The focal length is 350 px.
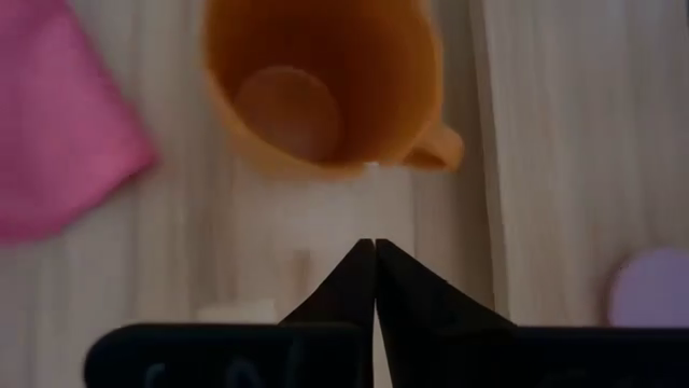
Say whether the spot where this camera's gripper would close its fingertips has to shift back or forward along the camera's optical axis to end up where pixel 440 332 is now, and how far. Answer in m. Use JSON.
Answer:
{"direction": "back", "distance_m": 0.055}

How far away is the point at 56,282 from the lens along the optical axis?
17.0 centimetres

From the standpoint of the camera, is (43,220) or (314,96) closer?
(43,220)

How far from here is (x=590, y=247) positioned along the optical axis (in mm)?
230

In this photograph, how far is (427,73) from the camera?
13.7 centimetres

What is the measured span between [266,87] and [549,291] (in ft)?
0.703

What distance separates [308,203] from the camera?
0.215 m

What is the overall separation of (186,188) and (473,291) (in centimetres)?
20.3

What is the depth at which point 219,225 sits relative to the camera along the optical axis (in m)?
0.197

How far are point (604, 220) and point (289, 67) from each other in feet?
0.765

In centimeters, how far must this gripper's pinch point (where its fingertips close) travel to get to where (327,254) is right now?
11.1

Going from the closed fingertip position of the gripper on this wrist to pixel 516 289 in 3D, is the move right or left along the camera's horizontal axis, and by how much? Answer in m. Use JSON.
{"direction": "right", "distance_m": 0.091}

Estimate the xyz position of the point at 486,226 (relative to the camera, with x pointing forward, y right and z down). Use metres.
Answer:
(0.258, 0.103, 0.022)

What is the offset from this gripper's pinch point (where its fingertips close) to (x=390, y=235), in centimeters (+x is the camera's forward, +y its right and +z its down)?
(12.3, 1.9, 0.6)

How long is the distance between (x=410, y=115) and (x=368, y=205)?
0.308ft

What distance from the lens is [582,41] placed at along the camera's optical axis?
240 mm

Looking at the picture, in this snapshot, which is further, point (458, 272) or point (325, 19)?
point (458, 272)

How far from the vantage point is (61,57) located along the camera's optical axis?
0.538 ft

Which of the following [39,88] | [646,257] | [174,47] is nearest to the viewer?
[39,88]

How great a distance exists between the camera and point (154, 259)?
7.28 inches

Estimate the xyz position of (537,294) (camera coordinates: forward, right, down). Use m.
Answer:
(0.212, 0.117, 0.060)

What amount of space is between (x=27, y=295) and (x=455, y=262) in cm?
24.5

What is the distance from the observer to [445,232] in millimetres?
247

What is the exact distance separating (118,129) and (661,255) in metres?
0.325

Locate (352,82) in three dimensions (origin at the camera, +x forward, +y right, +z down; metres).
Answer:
(0.190, 0.003, -0.063)

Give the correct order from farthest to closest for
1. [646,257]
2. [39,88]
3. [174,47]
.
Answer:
[646,257] > [174,47] > [39,88]
